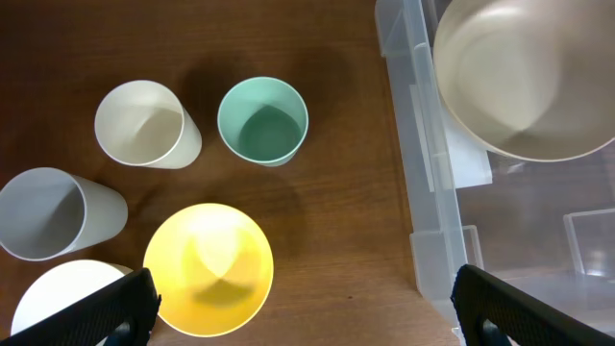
Question: gripper has to go left to reach the grey cup at pixel (53, 213)?
Answer: Yes.

Question: Does reaching the yellow bowl at pixel (208, 269) mean moving the hand left or right? Answer in a sentence.
Answer: The answer is left.

Question: Relative to the gripper, is the mint cup at pixel (263, 121) on the left?
Answer: Yes.

Question: Left/right offset of the white bowl at pixel (58, 298) with respect to the end effector? Tell me briefly.
Answer: Probably 24.1 cm to the left.

Question: How far from the tips of my gripper is the white cup at pixel (144, 122)? Tell me briefly.
Answer: Around 29.7 cm, I'd say.

Question: Give the up/down error between the gripper's forward axis and the white bowl at pixel (58, 298), measured in the wrist camera view. Tell me briefly.
Answer: A correction of 16.7 cm down.

